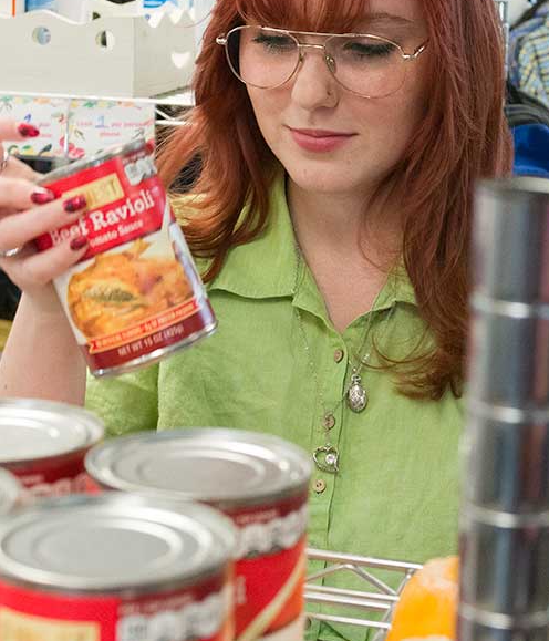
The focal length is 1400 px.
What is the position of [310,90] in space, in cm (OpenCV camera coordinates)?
(3, -22, 135)

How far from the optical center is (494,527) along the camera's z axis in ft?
1.74

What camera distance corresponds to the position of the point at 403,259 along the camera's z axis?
1522 millimetres

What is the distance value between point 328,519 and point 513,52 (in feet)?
7.24

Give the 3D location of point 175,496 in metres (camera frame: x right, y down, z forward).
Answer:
(-0.05, 0.09, 0.68)

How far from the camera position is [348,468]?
1468 millimetres

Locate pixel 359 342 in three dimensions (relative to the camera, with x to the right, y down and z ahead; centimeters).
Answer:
(9, 2, 152)

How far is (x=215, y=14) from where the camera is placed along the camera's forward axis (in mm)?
1502

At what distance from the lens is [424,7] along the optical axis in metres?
1.39

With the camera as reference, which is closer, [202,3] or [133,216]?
[133,216]

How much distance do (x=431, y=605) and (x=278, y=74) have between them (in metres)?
0.67

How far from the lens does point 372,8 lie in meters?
1.37

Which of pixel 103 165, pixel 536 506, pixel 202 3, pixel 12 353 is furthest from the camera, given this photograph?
pixel 202 3

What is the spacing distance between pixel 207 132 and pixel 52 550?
104cm

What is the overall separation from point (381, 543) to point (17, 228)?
25.8 inches

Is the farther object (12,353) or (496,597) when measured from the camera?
(12,353)

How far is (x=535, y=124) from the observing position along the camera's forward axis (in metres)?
2.49

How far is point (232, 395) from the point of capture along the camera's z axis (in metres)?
1.53

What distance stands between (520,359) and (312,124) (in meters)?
0.90

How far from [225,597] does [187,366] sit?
3.08ft

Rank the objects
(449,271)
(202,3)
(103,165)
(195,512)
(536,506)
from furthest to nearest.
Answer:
(202,3), (449,271), (103,165), (195,512), (536,506)

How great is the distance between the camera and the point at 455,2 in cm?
142

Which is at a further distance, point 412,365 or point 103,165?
point 412,365
